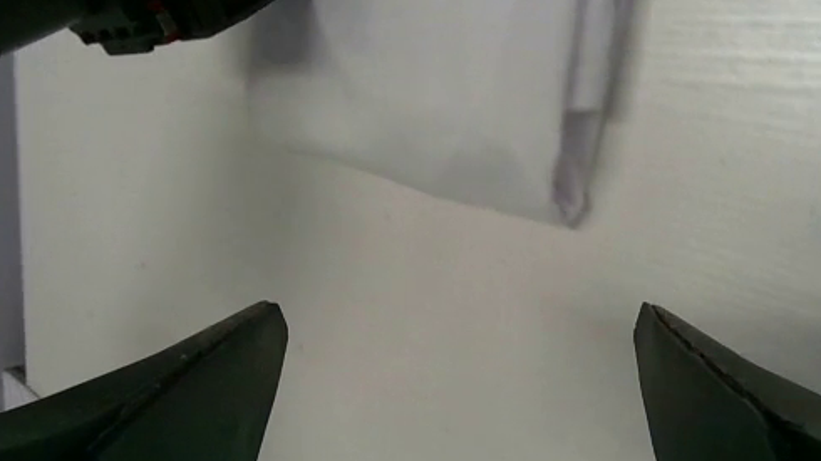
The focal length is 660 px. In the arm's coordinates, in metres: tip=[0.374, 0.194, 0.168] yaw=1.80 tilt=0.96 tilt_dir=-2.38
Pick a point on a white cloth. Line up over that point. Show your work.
White cloth: at (446, 61)
Going straight down, the gripper lands at: (686, 258)
Error right in the image: about -0.126 m
Error up in the image: about 0.092 m
Image right, in the arm's axes = (cos(yaw), sin(yaw)) = (cos(1.80), sin(1.80)) = (-0.227, 0.974)
Image up, in the arm's axes = (-sin(yaw), cos(yaw)) = (-0.974, -0.227)
Move = error right * image right + error up * image up = -0.126 * (-0.227, 0.974) + 0.092 * (-0.974, -0.227) = (-0.061, -0.144) m
Goal = tip + move = (0.374, 0.194) + (-0.061, -0.144) = (0.313, 0.050) m
Distance to move = sqrt((-0.061)^2 + (-0.144)^2) = 0.156 m
Already lined up (within 0.02 m)? 0.156 >= 0.02, so no
